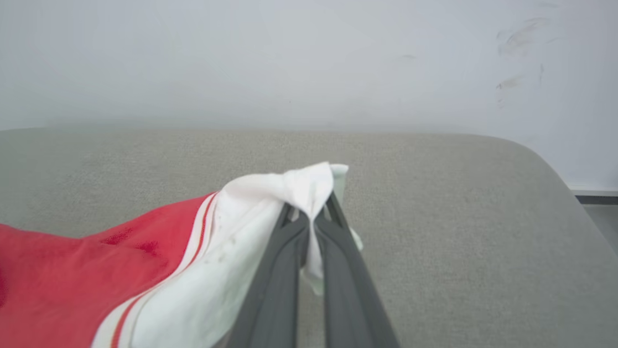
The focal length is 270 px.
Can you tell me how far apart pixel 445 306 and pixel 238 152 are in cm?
32.3

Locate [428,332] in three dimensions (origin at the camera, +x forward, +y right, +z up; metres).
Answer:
(0.234, 0.105, -0.139)

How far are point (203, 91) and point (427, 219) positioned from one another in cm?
50.3

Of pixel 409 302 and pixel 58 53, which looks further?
pixel 58 53

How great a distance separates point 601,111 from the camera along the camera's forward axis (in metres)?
0.53

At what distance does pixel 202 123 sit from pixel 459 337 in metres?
0.61

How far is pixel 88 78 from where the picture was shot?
0.57 meters

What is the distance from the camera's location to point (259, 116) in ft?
1.99

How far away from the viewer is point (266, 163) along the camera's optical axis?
384mm

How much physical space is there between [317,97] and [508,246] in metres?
0.42

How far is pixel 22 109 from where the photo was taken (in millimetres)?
644

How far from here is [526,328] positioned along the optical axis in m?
0.23

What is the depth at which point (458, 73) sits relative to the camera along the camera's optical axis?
0.51m

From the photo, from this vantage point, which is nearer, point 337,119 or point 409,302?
point 409,302

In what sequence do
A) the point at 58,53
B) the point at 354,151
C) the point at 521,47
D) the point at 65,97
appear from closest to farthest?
the point at 354,151, the point at 521,47, the point at 58,53, the point at 65,97

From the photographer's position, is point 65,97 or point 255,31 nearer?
point 255,31

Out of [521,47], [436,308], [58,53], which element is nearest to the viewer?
[436,308]

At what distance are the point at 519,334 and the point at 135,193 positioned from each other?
0.45 metres

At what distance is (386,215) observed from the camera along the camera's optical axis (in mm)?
317

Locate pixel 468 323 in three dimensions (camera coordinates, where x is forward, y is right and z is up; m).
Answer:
(0.238, 0.143, -0.134)

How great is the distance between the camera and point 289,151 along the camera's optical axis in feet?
1.33

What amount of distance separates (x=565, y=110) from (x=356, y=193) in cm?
53.5

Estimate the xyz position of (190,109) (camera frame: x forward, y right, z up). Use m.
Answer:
(0.608, -0.269, 0.147)
